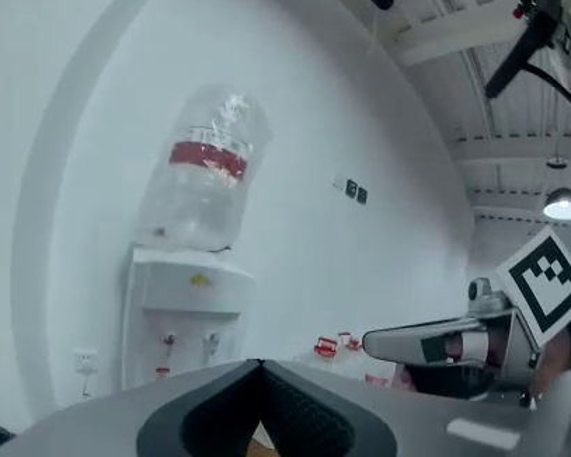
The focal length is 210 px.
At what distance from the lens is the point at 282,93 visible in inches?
37.36

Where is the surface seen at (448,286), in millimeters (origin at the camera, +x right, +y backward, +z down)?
(2751, -3066, 867)

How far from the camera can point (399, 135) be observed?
5.543ft

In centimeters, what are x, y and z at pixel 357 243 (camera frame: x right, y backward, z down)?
(44.5, -130.1, 8.4)

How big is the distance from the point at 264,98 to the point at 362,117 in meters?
0.782

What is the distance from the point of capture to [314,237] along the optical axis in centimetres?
107.6

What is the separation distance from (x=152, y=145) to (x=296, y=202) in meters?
0.640

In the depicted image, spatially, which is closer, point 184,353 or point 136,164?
point 184,353

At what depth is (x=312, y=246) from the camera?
1.065 meters

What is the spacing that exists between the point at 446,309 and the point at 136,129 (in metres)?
4.592

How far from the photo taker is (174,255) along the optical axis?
1.357 ft

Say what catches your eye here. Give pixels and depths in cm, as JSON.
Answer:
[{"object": "upturned bottle", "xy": [206, 174], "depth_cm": 46.9}]

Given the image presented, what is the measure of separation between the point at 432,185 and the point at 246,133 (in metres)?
2.441

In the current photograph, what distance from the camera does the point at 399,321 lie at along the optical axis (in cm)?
184.5

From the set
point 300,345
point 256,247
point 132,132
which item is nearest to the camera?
point 132,132

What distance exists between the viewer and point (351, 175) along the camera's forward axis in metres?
1.259

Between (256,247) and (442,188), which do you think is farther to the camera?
(442,188)

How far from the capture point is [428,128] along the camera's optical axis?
7.263 ft
